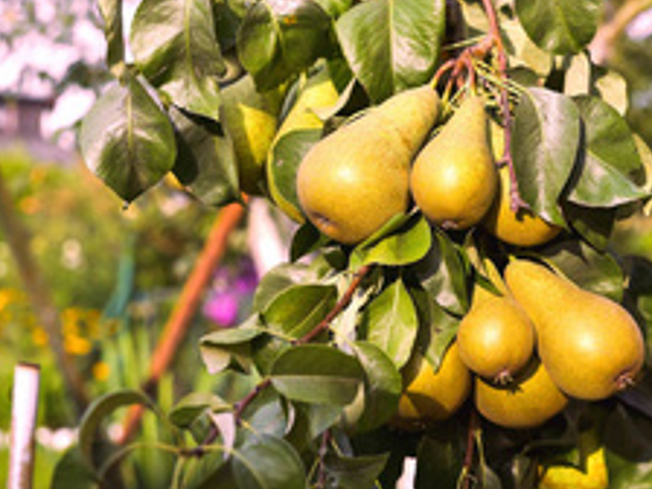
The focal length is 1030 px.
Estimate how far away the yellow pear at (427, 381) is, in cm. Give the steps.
Endpoints: (393, 419), (472, 382)
Real size ~ 6.3 cm
Size in the image = sqrt((472 - 393)**2 + (419 - 382)**2) = 87 px
Depth = focal length * real size / size in the image = 1030 * 6.3 / 87 = 74.6 cm
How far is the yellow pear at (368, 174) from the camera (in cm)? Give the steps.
Endpoints: (298, 204), (440, 111)
Real size ~ 11.5 cm
Size in the image = sqrt((440 - 298)**2 + (204 - 111)**2) = 170 px
Depth = focal length * real size / size in the image = 1030 * 11.5 / 170 = 69.7 cm
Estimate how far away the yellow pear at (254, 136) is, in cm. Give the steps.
Endpoints: (255, 88), (238, 187)
Real size ~ 8.1 cm
Size in the image = sqrt((255 - 238)**2 + (187 - 88)**2) = 100 px
Depth = focal length * real size / size in the image = 1030 * 8.1 / 100 = 83.4 cm
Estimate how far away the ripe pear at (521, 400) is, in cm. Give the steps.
Endpoints: (478, 413), (557, 387)
Real size ~ 6.1 cm
Size in the image = sqrt((557 - 478)**2 + (413 - 387)**2) = 83 px
Depth = focal length * real size / size in the image = 1030 * 6.1 / 83 = 75.7 cm
